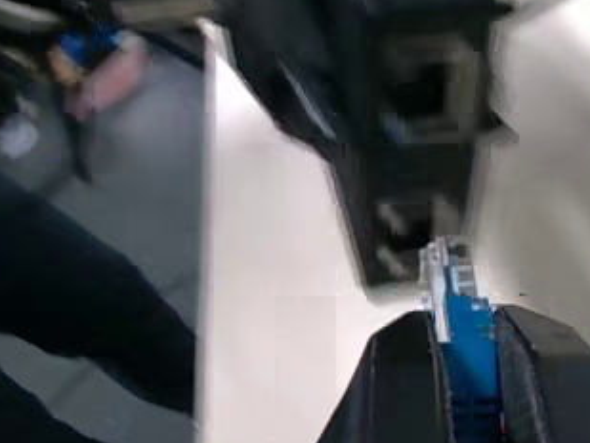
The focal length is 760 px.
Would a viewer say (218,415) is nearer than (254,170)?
Yes

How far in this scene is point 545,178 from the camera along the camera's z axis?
0.794 ft

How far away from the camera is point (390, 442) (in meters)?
0.07

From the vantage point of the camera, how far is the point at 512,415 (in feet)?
0.25

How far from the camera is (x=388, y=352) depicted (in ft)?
0.25

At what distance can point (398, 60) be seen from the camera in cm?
10.2

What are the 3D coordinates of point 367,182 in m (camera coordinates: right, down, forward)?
(0.012, -0.006, 0.120)

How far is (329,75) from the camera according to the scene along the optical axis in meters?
0.12

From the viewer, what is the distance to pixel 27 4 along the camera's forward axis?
0.26 m

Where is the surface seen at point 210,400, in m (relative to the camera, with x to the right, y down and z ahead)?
(-0.029, 0.064, 0.271)

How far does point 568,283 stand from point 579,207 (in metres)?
0.03

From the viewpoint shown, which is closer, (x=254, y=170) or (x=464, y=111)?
(x=464, y=111)

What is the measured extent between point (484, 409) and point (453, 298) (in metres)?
0.01

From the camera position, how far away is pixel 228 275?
0.31 meters

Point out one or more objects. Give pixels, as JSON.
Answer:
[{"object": "blue Ethernet cable", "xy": [468, 379]}]

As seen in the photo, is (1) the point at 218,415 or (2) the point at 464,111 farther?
(1) the point at 218,415
